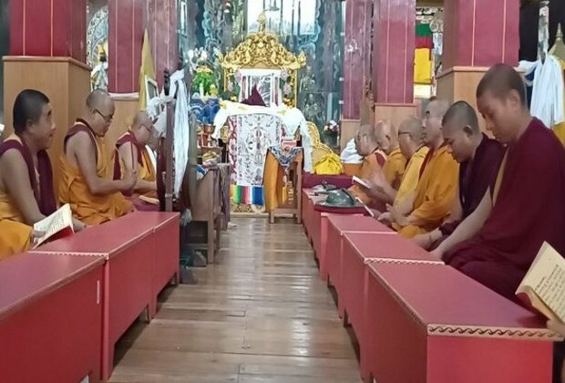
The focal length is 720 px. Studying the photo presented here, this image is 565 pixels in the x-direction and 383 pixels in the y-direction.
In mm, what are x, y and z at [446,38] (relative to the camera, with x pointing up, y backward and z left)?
(1171, -5492, -1255)

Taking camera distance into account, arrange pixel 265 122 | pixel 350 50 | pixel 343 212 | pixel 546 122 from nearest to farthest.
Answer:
1. pixel 343 212
2. pixel 546 122
3. pixel 265 122
4. pixel 350 50

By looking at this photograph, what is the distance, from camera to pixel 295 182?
381 inches

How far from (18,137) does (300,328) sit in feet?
5.83

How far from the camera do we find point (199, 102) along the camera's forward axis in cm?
945

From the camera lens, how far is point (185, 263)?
5.49 meters

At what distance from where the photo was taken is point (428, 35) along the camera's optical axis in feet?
46.2

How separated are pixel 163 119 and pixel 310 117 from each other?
29.9 ft

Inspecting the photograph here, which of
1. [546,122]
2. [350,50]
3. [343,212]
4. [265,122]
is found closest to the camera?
[343,212]

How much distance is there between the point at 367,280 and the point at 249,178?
315 inches

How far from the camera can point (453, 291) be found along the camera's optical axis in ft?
6.72

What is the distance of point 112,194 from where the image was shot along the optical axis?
15.7 feet

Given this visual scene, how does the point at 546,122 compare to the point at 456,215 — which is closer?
the point at 456,215

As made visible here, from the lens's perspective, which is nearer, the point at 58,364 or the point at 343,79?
the point at 58,364

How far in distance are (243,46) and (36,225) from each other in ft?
38.0

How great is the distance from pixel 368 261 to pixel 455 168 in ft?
5.17

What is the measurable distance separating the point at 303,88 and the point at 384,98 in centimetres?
646

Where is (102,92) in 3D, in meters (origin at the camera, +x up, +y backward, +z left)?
(0.64, -4.61, 1.16)

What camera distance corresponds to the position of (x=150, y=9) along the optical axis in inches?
415

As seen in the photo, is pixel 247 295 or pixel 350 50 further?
pixel 350 50

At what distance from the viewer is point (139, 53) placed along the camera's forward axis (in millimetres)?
9211

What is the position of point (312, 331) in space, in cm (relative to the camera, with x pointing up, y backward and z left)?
(-75, -383, -16)

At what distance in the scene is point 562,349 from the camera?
6.08ft
